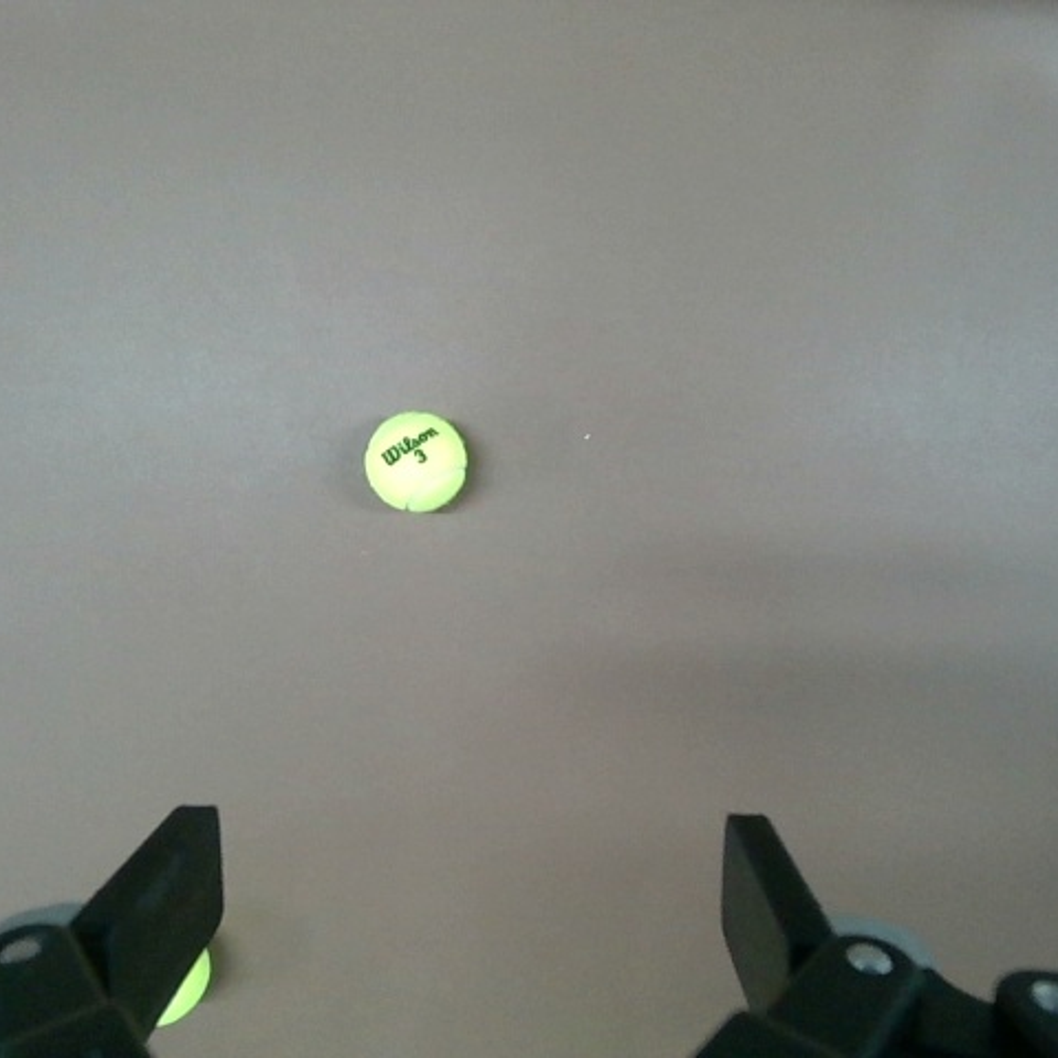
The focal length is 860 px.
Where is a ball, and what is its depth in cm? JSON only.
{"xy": [415, 461], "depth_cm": 56.0}
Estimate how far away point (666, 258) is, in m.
0.61
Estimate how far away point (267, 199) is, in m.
0.60
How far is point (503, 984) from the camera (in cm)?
65.7
